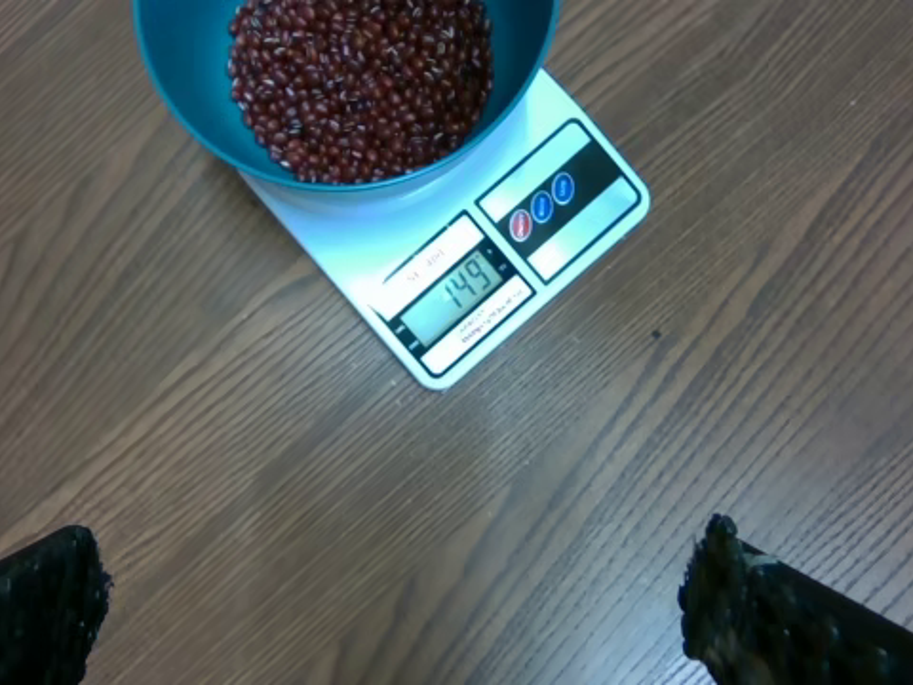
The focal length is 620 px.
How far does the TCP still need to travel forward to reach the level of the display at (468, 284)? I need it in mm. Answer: 225 millimetres
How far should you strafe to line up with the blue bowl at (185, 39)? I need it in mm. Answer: Left: 96 millimetres
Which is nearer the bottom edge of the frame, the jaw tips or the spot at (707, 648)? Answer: The spot at (707, 648)
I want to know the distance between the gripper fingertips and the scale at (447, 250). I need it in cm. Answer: 23.3 centimetres
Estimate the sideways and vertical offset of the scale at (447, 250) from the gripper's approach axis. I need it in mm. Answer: Right: 22 millimetres and down: 23 millimetres
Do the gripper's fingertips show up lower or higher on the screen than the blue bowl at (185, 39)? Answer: Lower
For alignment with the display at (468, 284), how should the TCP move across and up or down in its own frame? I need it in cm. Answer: Right: 3.2 centimetres and down: 3.9 centimetres
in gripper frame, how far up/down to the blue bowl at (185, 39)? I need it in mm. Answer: Up: 74 millimetres
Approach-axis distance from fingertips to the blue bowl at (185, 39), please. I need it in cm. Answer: 22.8 centimetres
